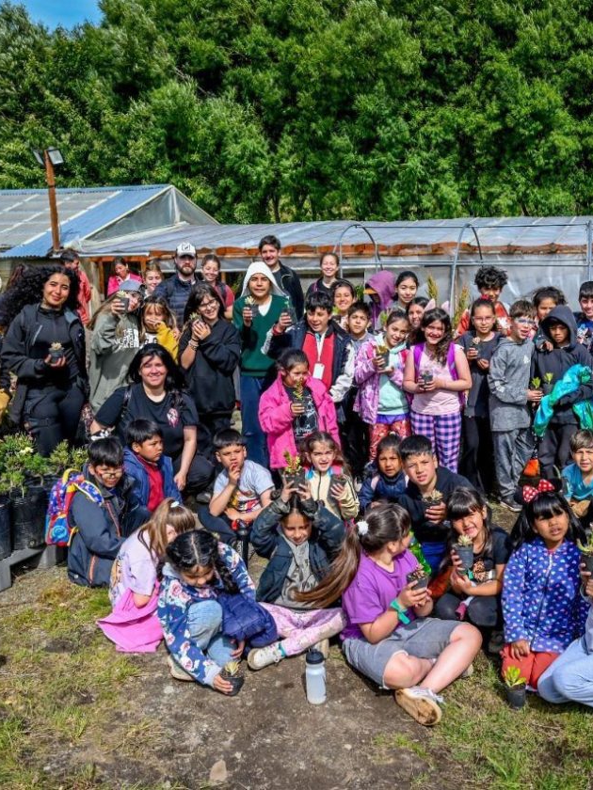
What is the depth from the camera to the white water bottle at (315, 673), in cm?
378.9
